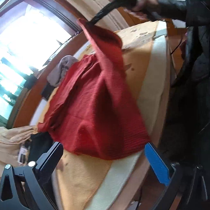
Which of the spot at pixel [60, 65] or the yellow blanket at [83, 177] is the shorter distance from the camera? Answer in JSON.
=> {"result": "yellow blanket at [83, 177]"}
Which one is farther, camera-wise: the spot at pixel [139, 60] or the spot at pixel [98, 45]? Answer in JSON.
=> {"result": "spot at pixel [139, 60]"}
Range to the spot at pixel [50, 103] in cm? Answer in JSON.
=> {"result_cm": 50.4}
Estimate the distance from the camera to the spot at pixel [48, 149]. (in cm) Answer in JSON.
=> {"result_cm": 25.3}
